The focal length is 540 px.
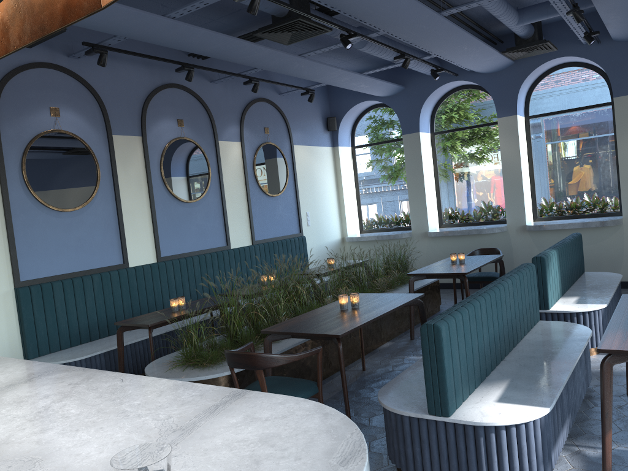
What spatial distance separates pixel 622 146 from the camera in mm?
7548

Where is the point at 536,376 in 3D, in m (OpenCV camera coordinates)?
(1.36, 0.86, 3.32)

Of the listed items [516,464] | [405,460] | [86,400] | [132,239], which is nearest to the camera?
[86,400]

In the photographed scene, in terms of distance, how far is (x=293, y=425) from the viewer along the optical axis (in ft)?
4.36

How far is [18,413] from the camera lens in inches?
64.7

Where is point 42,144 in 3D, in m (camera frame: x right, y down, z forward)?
(-2.75, -0.92, 5.51)

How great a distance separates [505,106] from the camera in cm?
836

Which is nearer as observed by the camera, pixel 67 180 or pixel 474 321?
pixel 474 321

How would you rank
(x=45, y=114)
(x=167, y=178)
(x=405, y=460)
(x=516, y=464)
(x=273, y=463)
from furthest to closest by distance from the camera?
1. (x=167, y=178)
2. (x=45, y=114)
3. (x=405, y=460)
4. (x=516, y=464)
5. (x=273, y=463)

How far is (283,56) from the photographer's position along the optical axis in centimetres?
647

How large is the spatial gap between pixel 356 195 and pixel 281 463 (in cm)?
952

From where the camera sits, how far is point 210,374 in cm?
402

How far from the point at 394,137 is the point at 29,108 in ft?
20.7

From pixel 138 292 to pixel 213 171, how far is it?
208 cm

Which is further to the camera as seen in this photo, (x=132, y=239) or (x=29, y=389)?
(x=132, y=239)

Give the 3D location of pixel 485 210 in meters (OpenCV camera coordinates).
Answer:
(2.90, -0.42, 9.19)

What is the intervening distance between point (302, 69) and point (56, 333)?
4.25m

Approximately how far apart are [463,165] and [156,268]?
5501 mm

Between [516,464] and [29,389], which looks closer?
[29,389]

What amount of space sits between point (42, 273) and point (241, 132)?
360cm

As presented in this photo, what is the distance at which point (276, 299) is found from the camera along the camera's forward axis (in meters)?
5.47

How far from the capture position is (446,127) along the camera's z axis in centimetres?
942

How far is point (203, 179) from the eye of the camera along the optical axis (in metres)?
7.33
